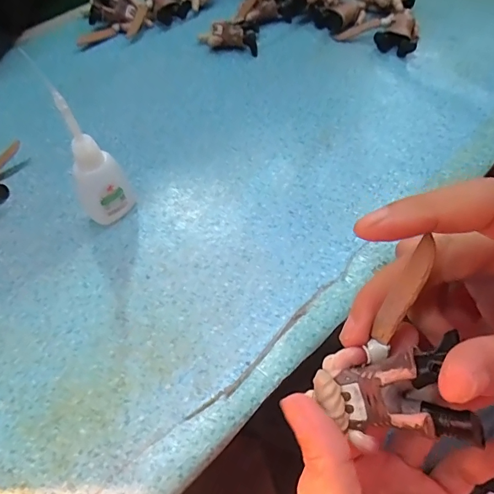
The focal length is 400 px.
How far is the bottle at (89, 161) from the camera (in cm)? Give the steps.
Edges: (18, 46), (107, 225)
Real size ~ 12.3 cm
Size in the image = sqrt((107 - 18)**2 + (225 - 46)**2) = 200 px
Depth = focal length * real size / size in the image = 400 * 12.3 / 200 = 24.6 cm
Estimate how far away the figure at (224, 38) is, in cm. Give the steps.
Edges: (198, 37), (257, 47)
Real size ~ 5.9 cm
Size in the image = sqrt((257 - 198)**2 + (47 - 37)**2) = 60 px
Depth = focal length * real size / size in the image = 400 * 5.9 / 60 = 39.3 cm
